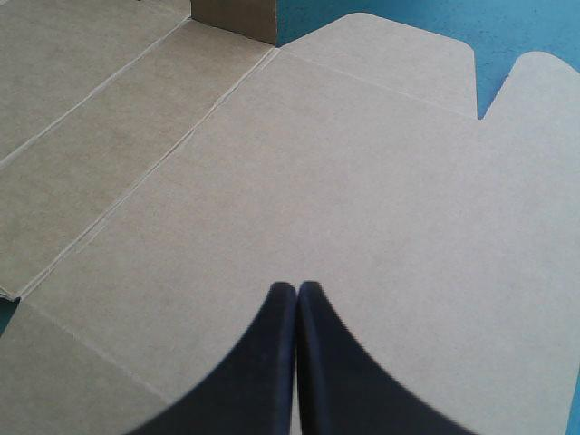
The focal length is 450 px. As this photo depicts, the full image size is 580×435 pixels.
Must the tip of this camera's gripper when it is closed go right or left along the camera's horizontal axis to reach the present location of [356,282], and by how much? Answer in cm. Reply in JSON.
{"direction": "right", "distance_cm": 3.9}

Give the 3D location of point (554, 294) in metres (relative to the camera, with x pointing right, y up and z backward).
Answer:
(0.156, -0.058, -0.267)

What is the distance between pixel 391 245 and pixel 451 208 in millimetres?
53

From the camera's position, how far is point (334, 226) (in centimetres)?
29.2

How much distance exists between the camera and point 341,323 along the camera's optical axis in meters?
0.096

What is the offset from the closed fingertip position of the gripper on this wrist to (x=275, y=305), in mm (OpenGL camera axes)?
(-5, 7, 20)

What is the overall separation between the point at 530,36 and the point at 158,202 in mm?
364

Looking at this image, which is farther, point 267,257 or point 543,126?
point 543,126

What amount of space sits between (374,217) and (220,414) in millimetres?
242

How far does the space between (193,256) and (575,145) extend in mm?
289

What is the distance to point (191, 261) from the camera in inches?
10.79

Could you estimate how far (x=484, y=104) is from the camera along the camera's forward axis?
14.27 inches

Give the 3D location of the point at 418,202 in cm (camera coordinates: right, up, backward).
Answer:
(8.8, -0.4, -30.4)

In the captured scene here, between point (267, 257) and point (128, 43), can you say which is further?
point (128, 43)

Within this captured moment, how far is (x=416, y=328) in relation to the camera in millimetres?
253

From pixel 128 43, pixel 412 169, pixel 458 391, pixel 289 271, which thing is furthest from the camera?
pixel 128 43

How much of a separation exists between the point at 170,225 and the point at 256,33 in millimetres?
209

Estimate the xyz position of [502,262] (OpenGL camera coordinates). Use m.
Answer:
(0.132, -0.041, -0.279)

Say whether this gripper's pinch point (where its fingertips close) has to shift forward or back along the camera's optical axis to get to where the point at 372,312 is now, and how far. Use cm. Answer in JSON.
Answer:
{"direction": "forward", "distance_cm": 13.5}

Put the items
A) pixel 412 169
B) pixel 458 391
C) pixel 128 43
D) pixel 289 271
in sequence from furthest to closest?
pixel 128 43 > pixel 412 169 > pixel 289 271 > pixel 458 391

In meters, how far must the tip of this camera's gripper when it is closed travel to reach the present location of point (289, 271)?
0.150

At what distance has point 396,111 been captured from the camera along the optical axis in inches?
14.09

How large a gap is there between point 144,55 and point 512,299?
1.121ft

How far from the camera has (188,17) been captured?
43.0 cm

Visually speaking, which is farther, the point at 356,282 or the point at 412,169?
the point at 412,169

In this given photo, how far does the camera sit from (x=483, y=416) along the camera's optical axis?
0.227 meters

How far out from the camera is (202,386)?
73 mm
